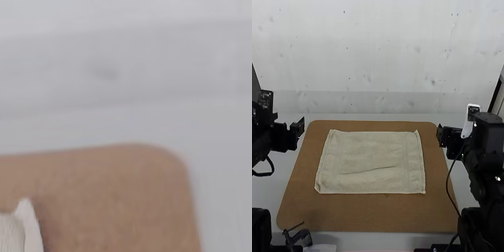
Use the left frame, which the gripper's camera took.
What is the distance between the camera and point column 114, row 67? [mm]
781

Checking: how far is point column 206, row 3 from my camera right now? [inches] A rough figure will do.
29

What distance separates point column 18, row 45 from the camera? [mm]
754

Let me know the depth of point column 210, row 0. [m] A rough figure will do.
0.72

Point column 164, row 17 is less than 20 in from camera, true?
No.

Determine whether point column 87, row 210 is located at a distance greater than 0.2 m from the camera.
Yes.

